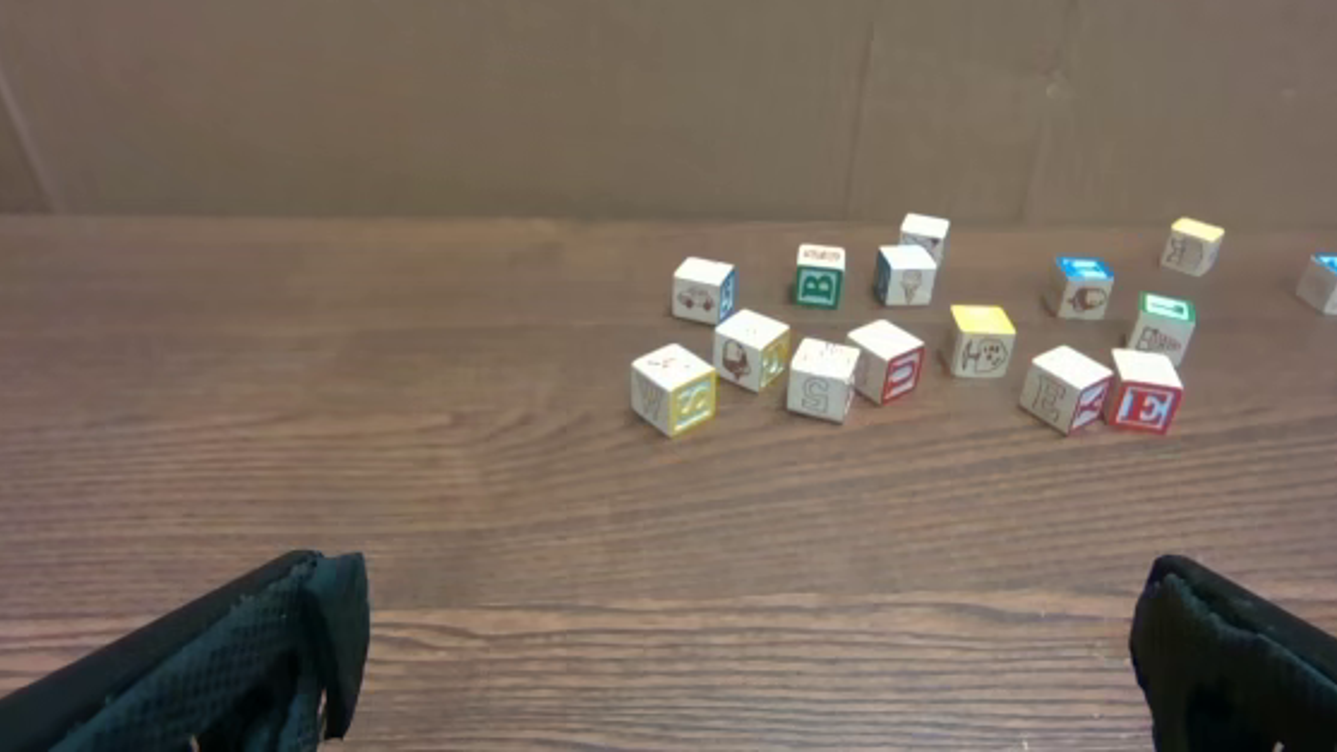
The breadth of the bee cube at 750,335 is about 4.0 cm.
Seen from the camera, the bee cube at 750,335 lies at a depth of 41.2 cm.
The lettered cube at 668,371 is roughly 4.4 cm across.
